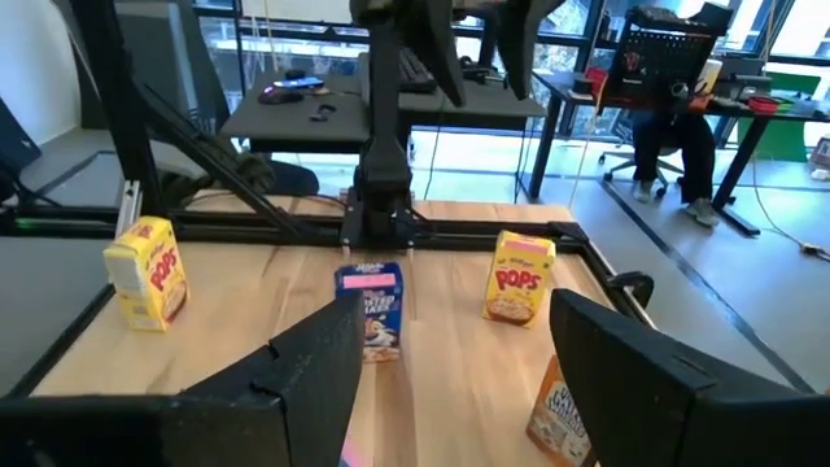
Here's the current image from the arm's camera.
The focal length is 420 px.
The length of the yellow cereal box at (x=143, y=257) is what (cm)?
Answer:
13.3
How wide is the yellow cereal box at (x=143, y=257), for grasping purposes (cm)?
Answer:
7.9
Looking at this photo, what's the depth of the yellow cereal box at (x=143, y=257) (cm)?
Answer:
47.3
